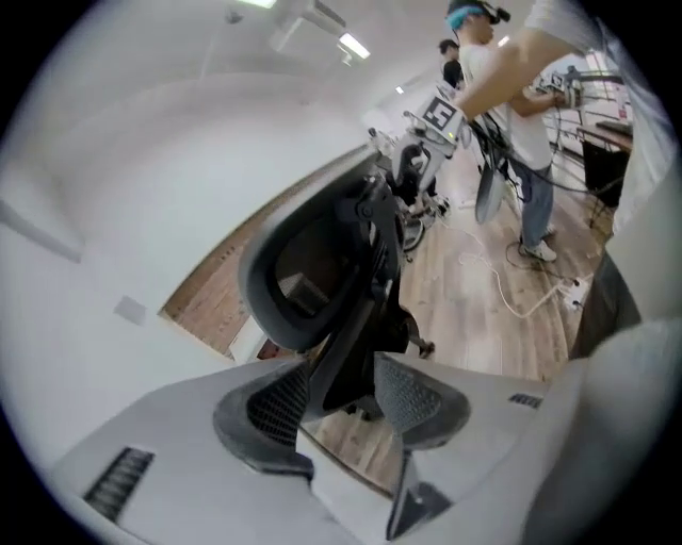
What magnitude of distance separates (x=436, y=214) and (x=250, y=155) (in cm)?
270.7

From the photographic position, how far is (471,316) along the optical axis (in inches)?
38.35

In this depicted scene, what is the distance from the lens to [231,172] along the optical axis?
4.783 feet

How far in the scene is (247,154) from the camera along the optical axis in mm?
1599

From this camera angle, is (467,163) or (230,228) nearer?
(230,228)

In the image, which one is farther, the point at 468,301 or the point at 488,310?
the point at 468,301

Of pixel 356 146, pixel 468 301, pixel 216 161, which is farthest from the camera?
pixel 356 146

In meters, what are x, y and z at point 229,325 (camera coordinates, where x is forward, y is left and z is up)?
(1.363, 1.133, -0.519)

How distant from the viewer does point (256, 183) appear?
169.0 cm

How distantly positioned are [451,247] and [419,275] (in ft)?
1.606

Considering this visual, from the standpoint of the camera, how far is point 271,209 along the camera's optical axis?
1837 millimetres

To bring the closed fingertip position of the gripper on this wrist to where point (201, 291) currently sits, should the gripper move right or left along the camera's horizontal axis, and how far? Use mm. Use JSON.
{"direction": "left", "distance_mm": 1349}

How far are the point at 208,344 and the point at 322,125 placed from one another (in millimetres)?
4351

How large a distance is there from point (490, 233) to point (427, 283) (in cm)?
88.7

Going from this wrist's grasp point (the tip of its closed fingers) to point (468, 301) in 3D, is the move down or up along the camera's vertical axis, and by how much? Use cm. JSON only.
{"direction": "down", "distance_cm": 17.2}

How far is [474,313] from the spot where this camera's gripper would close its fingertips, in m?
1.316

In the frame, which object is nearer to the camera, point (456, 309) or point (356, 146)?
point (456, 309)

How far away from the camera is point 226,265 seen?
1.421 metres

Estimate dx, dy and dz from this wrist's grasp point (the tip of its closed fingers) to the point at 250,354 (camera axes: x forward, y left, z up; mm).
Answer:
(885, 677, -541)

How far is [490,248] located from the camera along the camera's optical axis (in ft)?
3.927

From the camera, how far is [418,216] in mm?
2051

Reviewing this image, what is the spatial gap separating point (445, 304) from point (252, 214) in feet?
7.103

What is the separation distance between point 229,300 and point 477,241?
8.571 feet

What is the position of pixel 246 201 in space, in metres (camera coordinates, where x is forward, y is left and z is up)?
(1.593, 1.112, 0.829)

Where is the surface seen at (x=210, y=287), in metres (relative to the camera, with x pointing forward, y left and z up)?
(1.286, 1.283, -0.141)

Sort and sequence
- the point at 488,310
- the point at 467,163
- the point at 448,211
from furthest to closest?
the point at 467,163, the point at 448,211, the point at 488,310

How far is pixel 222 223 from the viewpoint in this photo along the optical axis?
4.539ft
